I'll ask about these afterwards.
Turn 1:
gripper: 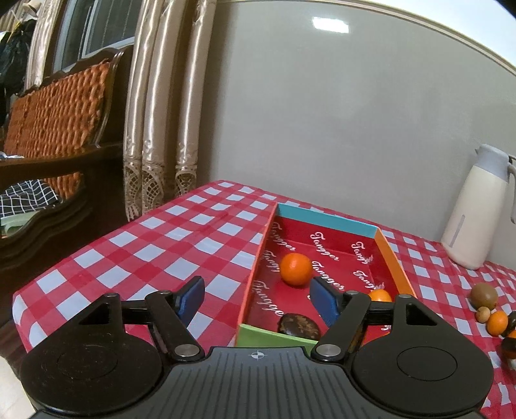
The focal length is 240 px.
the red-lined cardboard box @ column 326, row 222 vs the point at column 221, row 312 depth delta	12.7 cm
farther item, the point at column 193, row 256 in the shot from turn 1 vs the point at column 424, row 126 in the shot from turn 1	The point at column 424, row 126 in the shot from turn 1
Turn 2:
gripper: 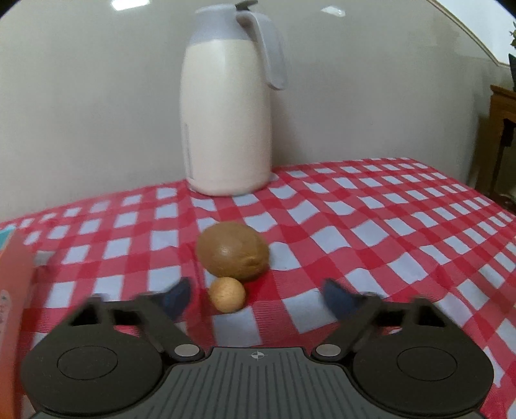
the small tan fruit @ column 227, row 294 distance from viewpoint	15.1 cm
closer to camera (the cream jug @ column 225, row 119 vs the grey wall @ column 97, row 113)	The cream jug
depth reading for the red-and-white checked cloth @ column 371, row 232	23.7 cm
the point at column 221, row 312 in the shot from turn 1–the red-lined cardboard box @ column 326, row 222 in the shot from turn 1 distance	20.6 cm
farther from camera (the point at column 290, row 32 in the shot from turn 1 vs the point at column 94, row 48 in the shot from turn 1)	The point at column 94, row 48 in the shot from turn 1
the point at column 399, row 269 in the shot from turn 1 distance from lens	24.1 cm
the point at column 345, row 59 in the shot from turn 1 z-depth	43.4 cm
